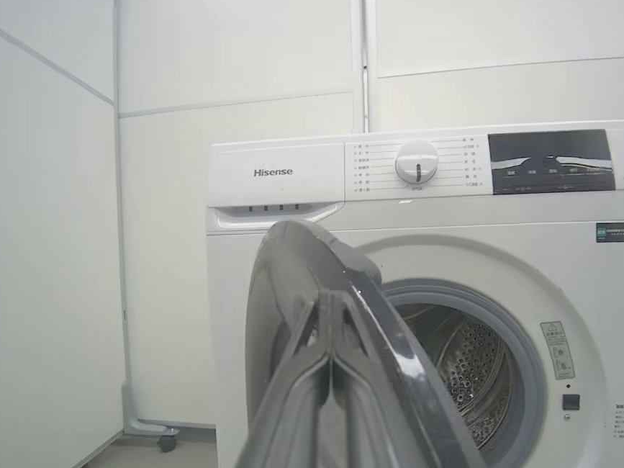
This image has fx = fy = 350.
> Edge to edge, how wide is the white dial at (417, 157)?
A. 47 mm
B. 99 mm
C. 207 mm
A
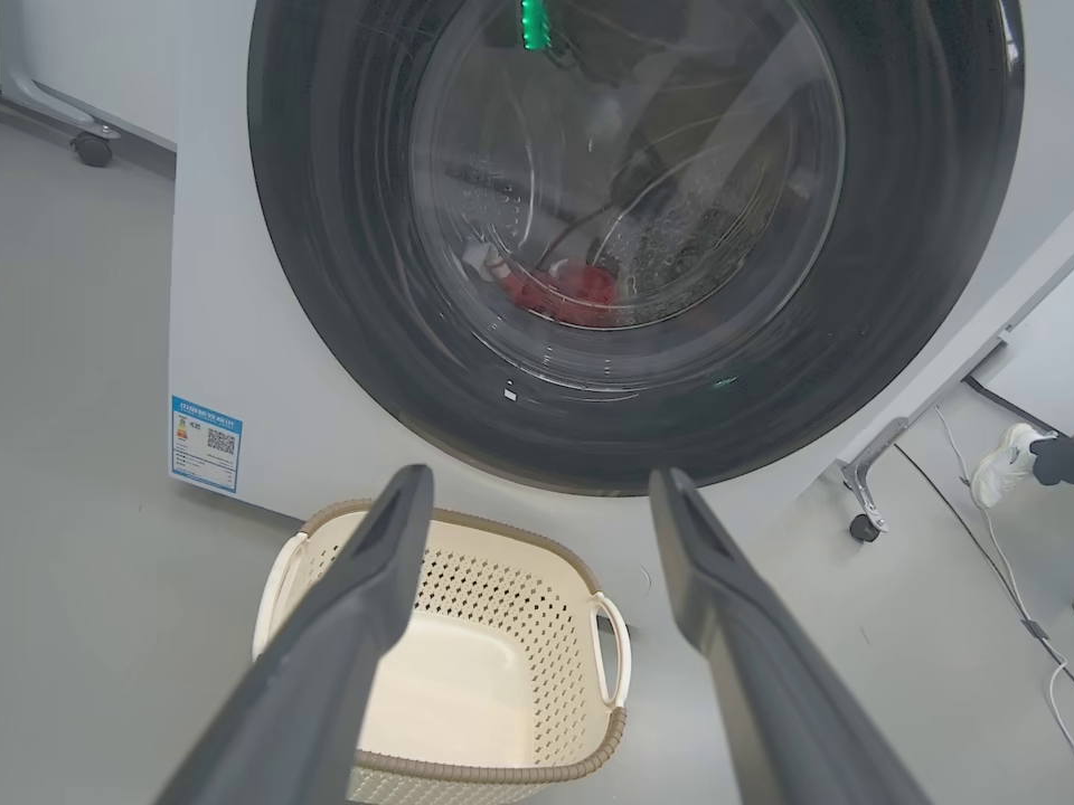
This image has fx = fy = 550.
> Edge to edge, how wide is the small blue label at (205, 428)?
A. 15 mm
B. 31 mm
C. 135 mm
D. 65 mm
D
